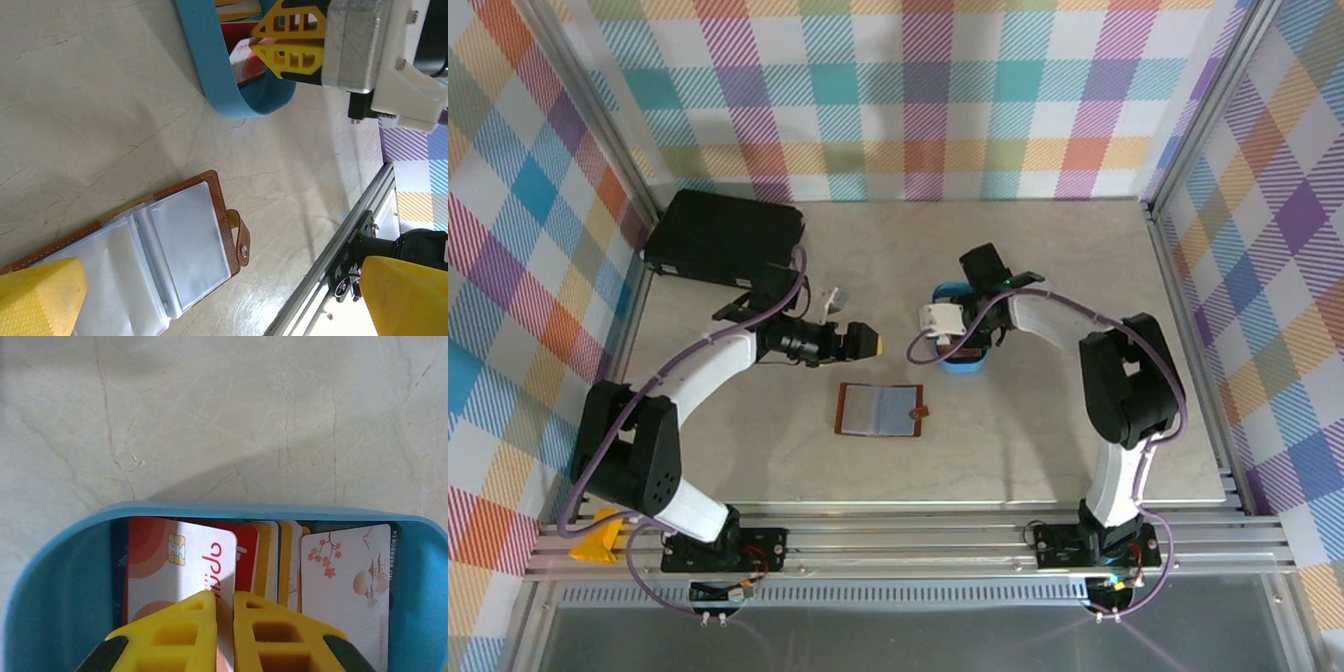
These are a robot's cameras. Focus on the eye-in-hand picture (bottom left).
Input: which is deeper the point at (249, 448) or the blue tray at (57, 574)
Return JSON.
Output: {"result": "point at (249, 448)"}
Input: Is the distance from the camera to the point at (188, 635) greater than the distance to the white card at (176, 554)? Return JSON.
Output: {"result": false}
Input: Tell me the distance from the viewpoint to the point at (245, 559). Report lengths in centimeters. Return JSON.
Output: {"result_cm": 10.1}
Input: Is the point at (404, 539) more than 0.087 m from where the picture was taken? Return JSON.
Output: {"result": true}
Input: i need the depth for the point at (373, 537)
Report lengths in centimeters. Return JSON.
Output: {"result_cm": 13.6}
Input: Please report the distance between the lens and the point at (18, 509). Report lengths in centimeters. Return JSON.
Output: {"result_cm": 11.3}
